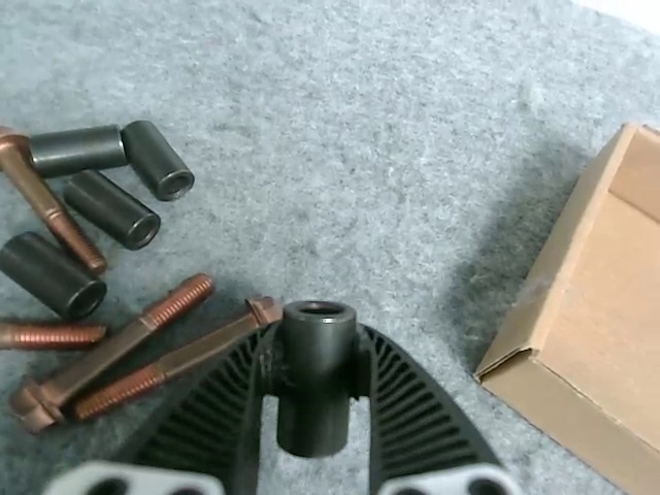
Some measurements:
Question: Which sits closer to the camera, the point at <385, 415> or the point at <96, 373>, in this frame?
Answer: The point at <385, 415> sits closer.

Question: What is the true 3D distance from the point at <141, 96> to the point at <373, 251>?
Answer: That's roughly 13.1 centimeters.

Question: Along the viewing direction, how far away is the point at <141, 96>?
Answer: About 21.9 centimeters.

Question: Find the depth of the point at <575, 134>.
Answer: It's 27.6 centimeters away.

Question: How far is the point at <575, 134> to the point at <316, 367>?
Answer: approx 23.9 centimeters

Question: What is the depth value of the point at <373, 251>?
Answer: Roughly 20.3 centimeters.

